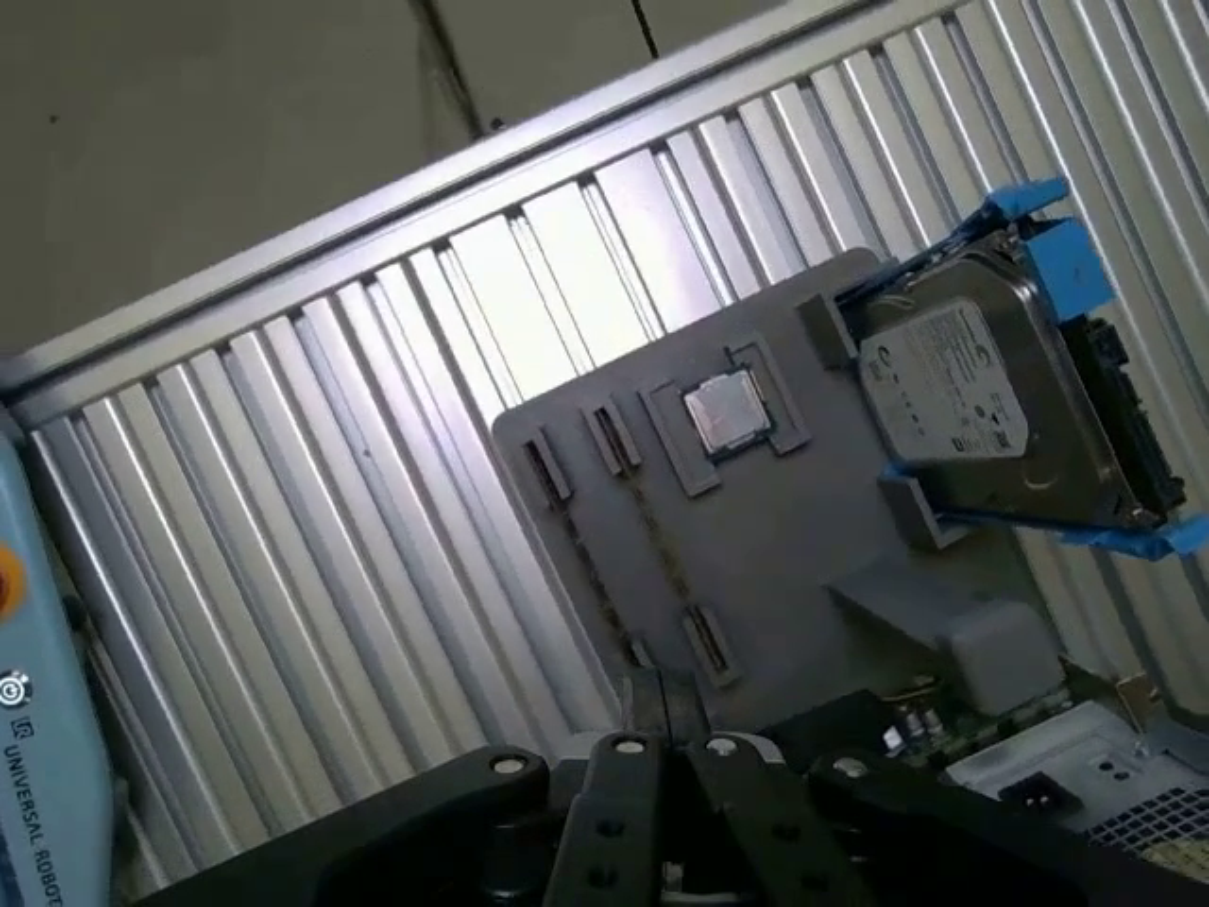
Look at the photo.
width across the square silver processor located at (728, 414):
1.3 inches
